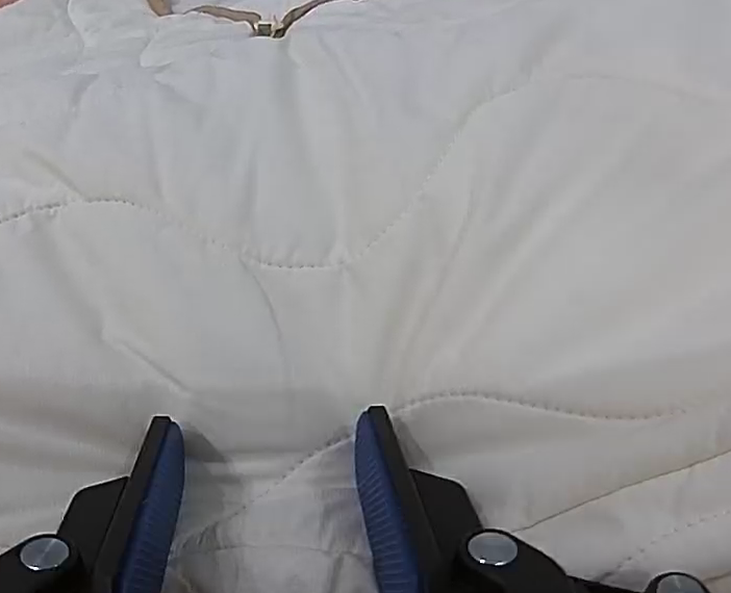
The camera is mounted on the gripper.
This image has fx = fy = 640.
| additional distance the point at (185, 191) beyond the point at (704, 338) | 4.1 centimetres. |
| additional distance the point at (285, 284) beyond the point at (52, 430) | 2.3 centimetres. |
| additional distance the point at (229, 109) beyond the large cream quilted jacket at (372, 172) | 2.4 centimetres. |
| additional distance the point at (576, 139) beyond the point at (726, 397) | 4.5 centimetres. |
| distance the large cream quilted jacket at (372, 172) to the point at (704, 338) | 8.8 centimetres. |
